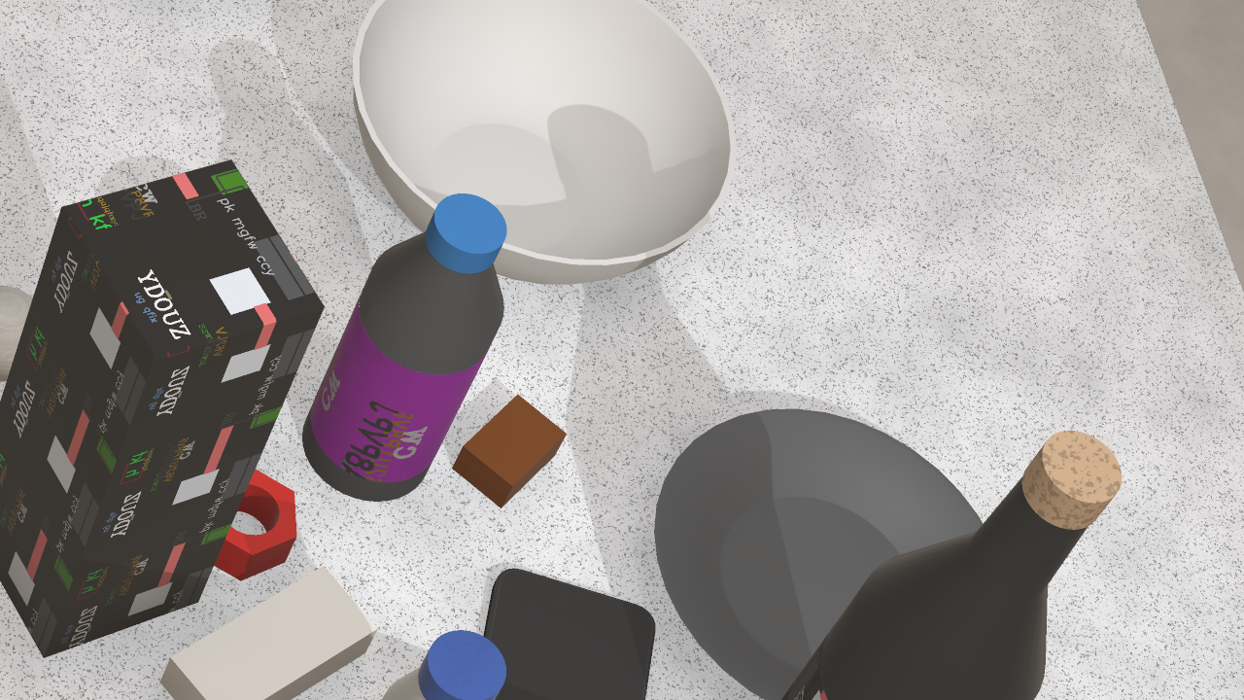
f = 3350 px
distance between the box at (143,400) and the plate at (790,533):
0.4m.
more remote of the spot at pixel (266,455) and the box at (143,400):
The spot at pixel (266,455).
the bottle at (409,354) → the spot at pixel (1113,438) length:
0.4m.
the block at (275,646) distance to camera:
1.3m.
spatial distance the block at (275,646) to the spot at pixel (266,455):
0.1m.
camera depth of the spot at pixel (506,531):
1.4m.
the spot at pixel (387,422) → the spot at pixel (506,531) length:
0.1m.
